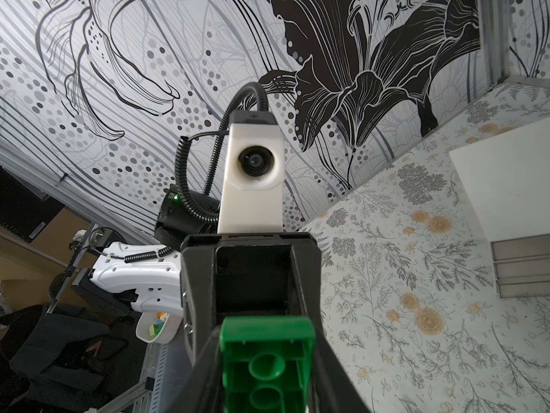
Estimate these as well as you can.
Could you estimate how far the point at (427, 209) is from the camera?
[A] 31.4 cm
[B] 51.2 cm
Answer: B
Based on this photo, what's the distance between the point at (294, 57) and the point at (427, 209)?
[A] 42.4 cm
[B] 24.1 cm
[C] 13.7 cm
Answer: A
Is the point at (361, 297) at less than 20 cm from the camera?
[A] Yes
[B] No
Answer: B
